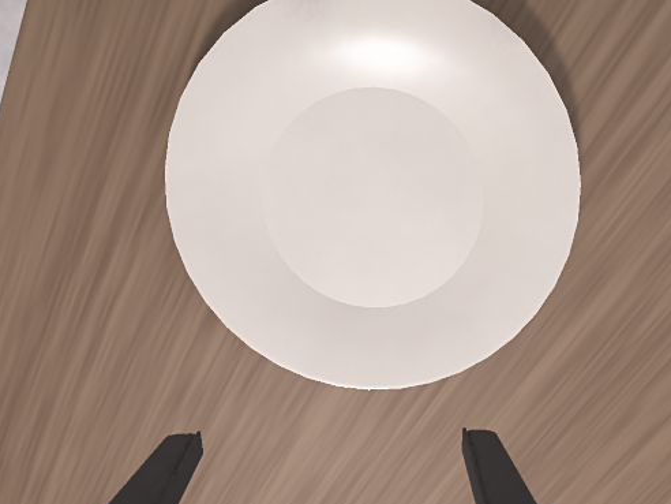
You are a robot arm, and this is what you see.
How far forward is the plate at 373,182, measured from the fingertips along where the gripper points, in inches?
5.0 in.

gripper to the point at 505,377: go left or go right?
Right.

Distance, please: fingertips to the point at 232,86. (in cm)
15.0 cm.

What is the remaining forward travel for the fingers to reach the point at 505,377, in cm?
13.2 cm.

